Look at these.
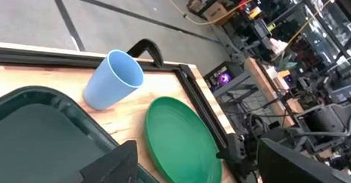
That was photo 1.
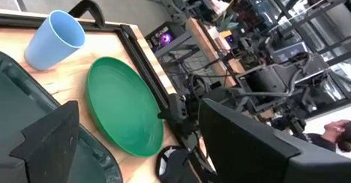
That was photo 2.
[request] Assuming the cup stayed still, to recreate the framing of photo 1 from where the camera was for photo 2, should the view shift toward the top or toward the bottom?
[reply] toward the top
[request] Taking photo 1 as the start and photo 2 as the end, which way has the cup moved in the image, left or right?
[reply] left
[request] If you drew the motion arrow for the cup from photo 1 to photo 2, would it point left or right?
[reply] left
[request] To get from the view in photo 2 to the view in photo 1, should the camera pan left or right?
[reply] left
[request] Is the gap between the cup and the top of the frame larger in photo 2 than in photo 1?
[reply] no
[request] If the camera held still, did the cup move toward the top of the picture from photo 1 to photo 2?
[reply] yes
